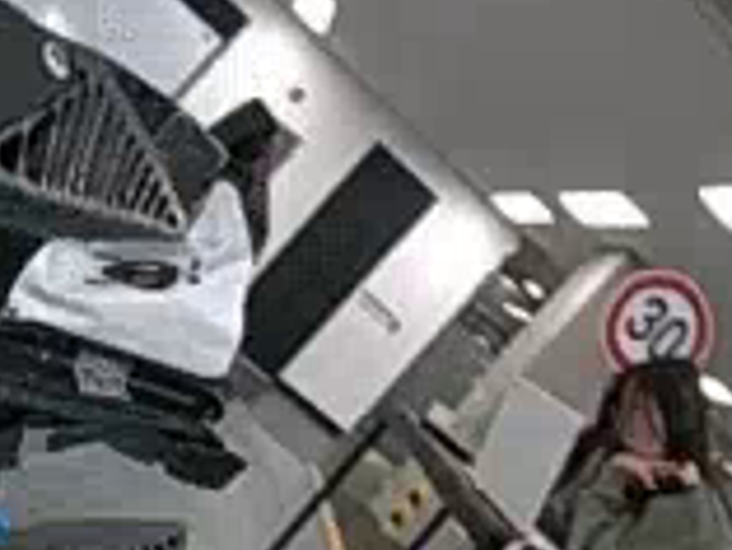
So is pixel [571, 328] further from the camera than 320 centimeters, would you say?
yes

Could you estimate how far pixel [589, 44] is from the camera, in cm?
Roughly 453.2 centimeters.

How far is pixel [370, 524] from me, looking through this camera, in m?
Somewhere near 5.856 meters.

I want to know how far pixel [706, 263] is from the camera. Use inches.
Somewhere near 211.3 inches.

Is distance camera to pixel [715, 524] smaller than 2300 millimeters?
yes

